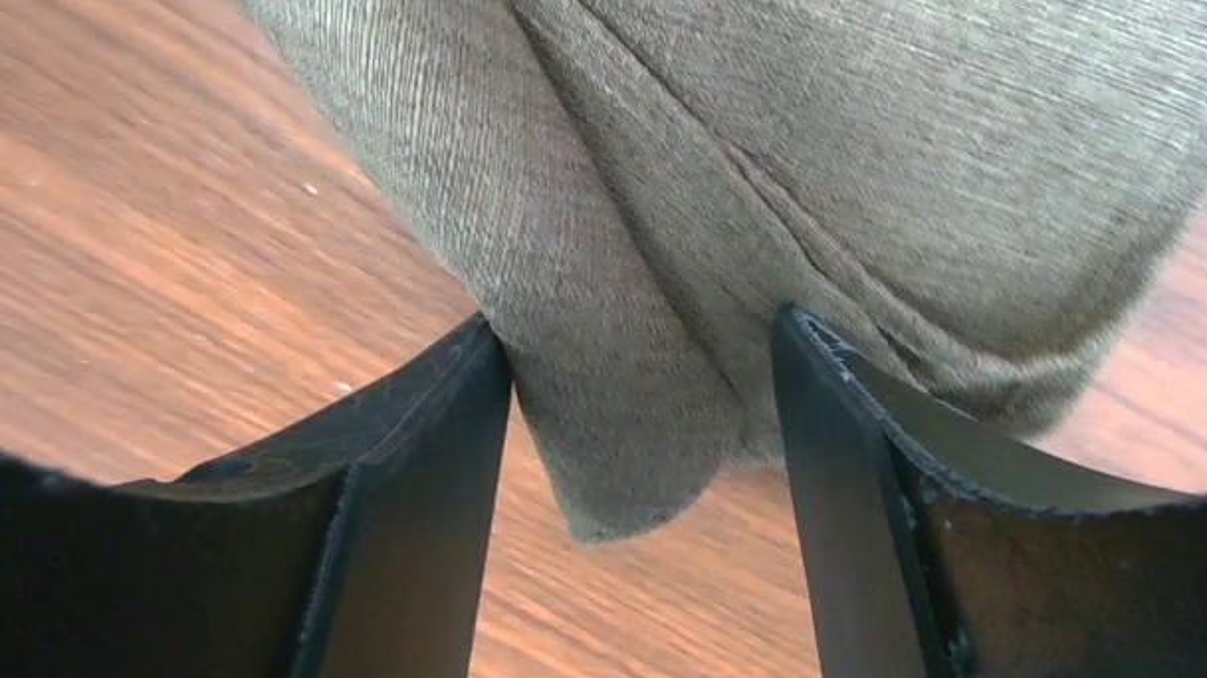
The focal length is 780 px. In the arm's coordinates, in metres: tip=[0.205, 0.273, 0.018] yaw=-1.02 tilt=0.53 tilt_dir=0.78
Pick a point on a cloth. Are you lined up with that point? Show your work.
Cloth: pixel (694, 38)
Where the gripper would land: (642, 324)
Offset right in the image ≈ 0.008 m
Offset up in the image ≈ 0.053 m
Image right, in the arm's axes = (cos(yaw), sin(yaw)) = (cos(-1.02), sin(-1.02)) = (0.523, -0.852)
Image up, in the arm's axes = (-sin(yaw), cos(yaw)) = (0.852, 0.523)
Move = offset right × image right + offset up × image up = 0.008 × (0.523, -0.852) + 0.053 × (0.852, 0.523) = (0.049, 0.021) m
New position = tip + move = (0.205, 0.273) + (0.049, 0.021) = (0.254, 0.294) m
Length of the move = √(0.049² + 0.021²) = 0.053 m
Lined up (within 0.02 m)? 0.053 ≥ 0.02, so no
